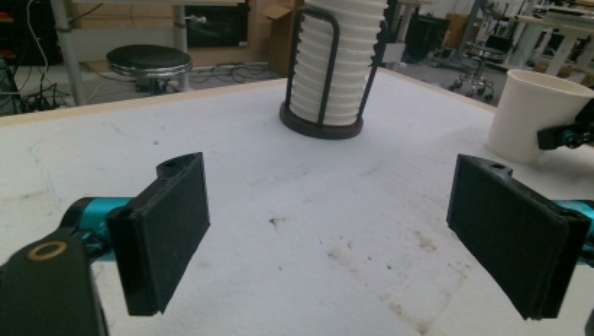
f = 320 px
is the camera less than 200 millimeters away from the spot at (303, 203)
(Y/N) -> N
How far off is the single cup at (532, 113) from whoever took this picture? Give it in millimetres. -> Depth: 351 millimeters.
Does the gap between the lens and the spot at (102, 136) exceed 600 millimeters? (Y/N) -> N
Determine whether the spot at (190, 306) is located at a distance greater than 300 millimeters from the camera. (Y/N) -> N
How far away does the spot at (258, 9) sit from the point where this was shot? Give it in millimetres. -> It's about 2702 millimeters away.
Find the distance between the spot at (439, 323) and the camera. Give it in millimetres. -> It's roughly 182 millimeters from the lens.
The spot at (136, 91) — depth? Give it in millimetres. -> 1962 millimeters or so.
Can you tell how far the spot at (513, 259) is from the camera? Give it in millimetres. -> 75 millimeters.
